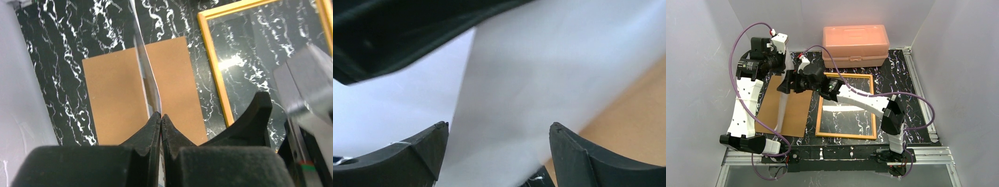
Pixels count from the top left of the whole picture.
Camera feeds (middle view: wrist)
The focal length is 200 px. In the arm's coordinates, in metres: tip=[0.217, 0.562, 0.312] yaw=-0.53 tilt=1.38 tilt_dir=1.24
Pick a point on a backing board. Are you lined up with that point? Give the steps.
Backing board: at (665, 104)
Spot straight below the gripper: (623, 161)
Error right in the image ≈ 0.078 m
Error up in the image ≈ 0.076 m
Image right, in the arm's axes = (cos(yaw), sin(yaw)) = (cos(-0.53), sin(-0.53)) = (0.863, -0.506)
Image up, in the arm's axes = (-sin(yaw), cos(yaw)) = (0.506, 0.863)
Move = error right × image right + error up × image up = 0.078 × (0.863, -0.506) + 0.076 × (0.506, 0.863) = (0.106, 0.026) m
Target = tip + move = (0.217, 0.562) + (0.106, 0.026) = (0.323, 0.588) m
Length of the move = √(0.106² + 0.026²) = 0.109 m
Lined up (within 0.02 m)? 0.109 ≥ 0.02, so no
